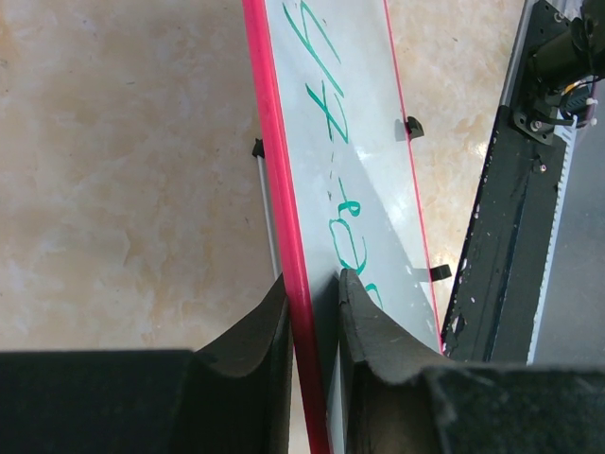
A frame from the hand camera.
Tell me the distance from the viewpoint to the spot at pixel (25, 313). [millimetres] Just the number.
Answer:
287
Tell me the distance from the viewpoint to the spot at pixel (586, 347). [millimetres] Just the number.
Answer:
491
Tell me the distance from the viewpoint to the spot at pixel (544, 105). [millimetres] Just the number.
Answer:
503
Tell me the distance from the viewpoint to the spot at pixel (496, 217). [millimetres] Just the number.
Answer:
462
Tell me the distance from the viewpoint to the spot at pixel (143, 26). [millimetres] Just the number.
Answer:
340
